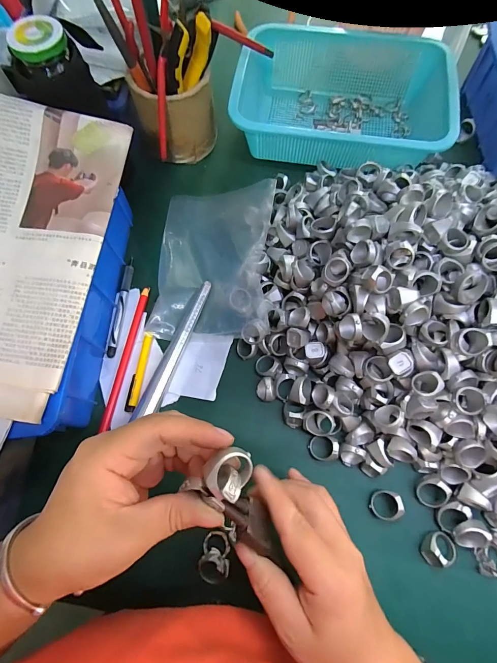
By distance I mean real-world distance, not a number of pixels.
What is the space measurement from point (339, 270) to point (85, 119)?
279mm

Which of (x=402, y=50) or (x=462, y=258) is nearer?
(x=462, y=258)

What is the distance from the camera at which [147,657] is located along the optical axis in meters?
0.193

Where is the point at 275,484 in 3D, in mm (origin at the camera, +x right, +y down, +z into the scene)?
(18, 103, 224)

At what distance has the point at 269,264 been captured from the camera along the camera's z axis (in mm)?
374

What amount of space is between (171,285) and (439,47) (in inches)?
18.28

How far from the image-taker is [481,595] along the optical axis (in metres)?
0.285

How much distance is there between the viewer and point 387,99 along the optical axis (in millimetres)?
479

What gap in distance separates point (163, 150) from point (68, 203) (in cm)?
15.9

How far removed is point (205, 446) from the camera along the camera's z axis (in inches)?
7.47

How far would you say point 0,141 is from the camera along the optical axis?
30.3 centimetres

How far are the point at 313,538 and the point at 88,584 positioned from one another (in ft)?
0.421

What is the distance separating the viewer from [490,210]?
1.052 feet

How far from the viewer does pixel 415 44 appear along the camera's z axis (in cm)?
44.1

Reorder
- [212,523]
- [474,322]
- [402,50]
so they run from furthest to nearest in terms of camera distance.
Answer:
[402,50] > [474,322] > [212,523]

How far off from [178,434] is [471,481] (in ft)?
0.911

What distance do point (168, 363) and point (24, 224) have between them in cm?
18.0

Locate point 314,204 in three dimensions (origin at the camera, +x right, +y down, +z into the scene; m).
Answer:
(0.074, -0.143, 0.373)

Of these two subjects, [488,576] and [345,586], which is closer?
[345,586]

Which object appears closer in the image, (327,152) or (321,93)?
(327,152)

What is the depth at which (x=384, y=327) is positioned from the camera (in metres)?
0.286

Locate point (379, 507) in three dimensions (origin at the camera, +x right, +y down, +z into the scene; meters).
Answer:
(0.119, 0.160, 0.304)

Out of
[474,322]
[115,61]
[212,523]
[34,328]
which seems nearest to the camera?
[212,523]
